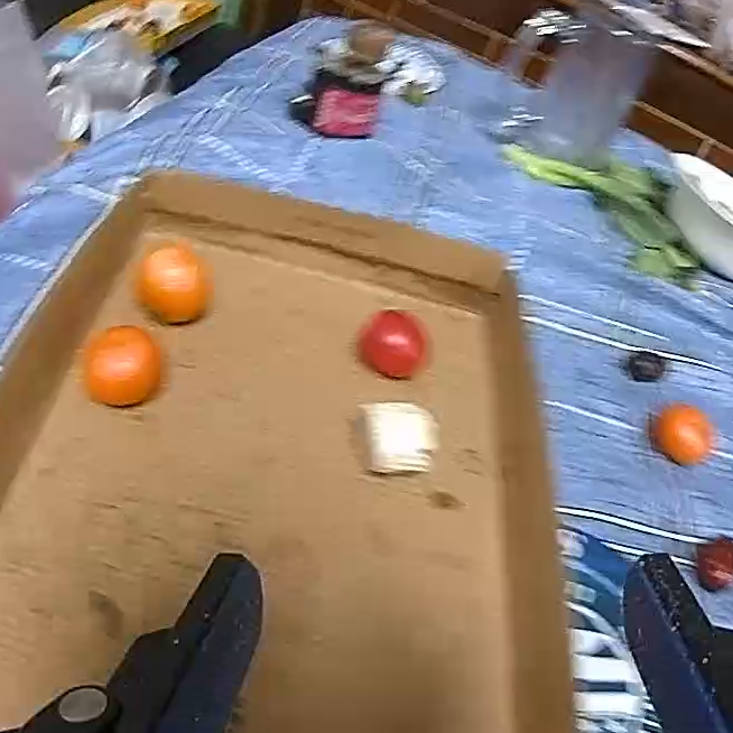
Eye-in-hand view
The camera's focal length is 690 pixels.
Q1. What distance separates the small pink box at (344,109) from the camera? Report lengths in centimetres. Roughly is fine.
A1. ~47 centimetres

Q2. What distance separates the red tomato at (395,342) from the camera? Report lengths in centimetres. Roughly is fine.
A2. ~31 centimetres

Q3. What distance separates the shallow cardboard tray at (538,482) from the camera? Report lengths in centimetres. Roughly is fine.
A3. ~27 centimetres

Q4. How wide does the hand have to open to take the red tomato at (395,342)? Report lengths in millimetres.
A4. ~32 millimetres

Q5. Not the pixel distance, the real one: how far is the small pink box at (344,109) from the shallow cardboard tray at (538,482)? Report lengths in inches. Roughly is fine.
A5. ~13 inches

